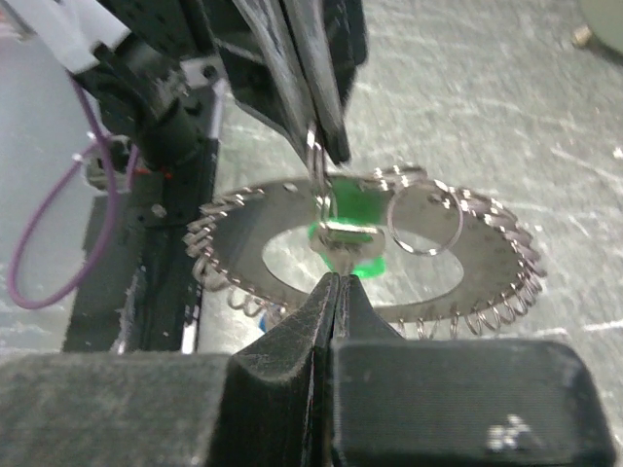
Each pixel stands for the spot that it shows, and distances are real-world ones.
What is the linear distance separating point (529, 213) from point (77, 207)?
0.467 m

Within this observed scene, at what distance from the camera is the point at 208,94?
1.747ft

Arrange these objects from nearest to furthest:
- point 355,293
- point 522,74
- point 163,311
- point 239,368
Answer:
point 239,368
point 355,293
point 163,311
point 522,74

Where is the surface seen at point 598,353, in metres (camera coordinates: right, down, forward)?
(0.236, 0.099, 0.322)

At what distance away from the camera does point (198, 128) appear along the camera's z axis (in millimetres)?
492

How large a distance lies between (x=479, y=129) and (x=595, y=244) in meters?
0.172

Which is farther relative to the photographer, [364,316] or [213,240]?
[213,240]

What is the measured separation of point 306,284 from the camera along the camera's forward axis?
0.395m

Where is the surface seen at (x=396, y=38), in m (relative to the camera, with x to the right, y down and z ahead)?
(0.113, -0.260, 0.550)

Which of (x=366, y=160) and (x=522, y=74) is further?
(x=522, y=74)

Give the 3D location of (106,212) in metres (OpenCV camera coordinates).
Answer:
(-0.211, -0.022, 0.463)

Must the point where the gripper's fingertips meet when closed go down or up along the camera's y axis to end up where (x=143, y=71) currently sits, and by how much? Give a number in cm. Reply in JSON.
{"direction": "up", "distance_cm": 15.3}

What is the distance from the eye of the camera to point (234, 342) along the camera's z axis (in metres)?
0.377

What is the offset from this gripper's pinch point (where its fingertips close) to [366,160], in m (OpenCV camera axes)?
(0.049, -0.098, 0.307)

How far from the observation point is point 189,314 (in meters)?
0.396

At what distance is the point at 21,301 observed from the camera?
0.419 m

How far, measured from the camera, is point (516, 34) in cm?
52.4

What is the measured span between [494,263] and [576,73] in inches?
17.73

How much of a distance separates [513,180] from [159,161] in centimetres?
36.9

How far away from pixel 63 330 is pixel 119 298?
0.053 metres

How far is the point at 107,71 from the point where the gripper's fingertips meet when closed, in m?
0.305

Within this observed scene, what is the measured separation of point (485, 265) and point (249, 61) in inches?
4.81

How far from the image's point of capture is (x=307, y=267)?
40.3 cm

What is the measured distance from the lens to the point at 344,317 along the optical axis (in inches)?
3.98

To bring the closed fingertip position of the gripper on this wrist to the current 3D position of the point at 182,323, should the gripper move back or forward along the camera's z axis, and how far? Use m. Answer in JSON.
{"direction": "forward", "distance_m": 0.244}

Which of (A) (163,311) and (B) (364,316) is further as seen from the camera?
(A) (163,311)

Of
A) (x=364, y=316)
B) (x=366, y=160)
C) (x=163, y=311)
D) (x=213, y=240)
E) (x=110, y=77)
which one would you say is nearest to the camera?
(x=364, y=316)
